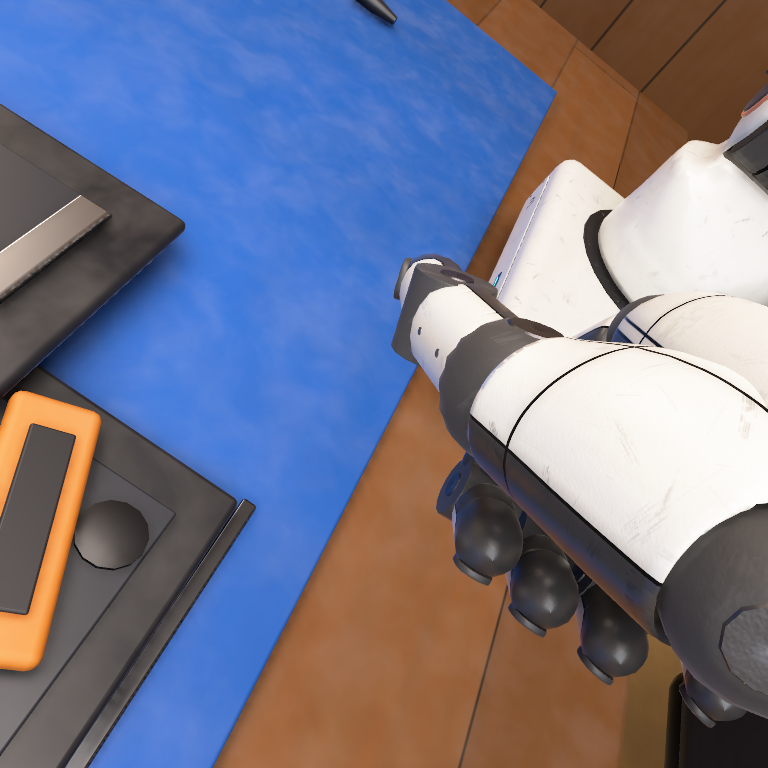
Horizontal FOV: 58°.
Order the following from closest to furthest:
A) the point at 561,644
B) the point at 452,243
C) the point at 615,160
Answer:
the point at 561,644
the point at 452,243
the point at 615,160

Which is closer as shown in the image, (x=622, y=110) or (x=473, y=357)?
(x=473, y=357)

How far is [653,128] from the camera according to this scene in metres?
1.148

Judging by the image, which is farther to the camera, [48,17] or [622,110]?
[622,110]

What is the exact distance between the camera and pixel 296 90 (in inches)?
26.42

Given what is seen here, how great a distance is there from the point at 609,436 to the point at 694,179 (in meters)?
0.492

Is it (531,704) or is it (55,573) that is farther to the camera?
(531,704)

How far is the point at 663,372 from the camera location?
0.113 metres

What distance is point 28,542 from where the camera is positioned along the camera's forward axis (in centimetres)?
31.2

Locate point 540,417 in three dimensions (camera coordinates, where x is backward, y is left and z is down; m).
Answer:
(-0.122, -0.027, 0.006)

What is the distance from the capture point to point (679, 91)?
1.472 meters

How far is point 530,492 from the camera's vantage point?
123 millimetres

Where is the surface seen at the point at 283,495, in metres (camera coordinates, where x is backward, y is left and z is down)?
(-0.429, 0.062, 0.069)

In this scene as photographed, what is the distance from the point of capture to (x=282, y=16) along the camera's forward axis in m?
0.731

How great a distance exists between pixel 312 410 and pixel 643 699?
1347mm

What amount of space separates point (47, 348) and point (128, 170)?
0.193 meters

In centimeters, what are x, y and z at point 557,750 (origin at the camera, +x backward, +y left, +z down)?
(-44.0, -10.9, 23.1)

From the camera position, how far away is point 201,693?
347mm

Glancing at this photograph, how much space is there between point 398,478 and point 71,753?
25.8cm

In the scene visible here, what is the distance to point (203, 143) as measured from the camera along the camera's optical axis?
1.851 ft

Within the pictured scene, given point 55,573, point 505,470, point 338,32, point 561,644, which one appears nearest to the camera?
point 505,470

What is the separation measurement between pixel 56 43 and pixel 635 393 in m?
0.583

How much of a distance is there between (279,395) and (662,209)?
0.328 meters
